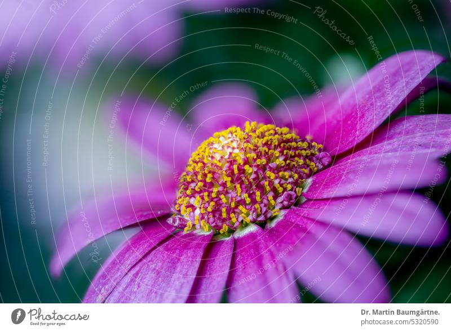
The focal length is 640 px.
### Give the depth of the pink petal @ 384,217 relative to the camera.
6 cm

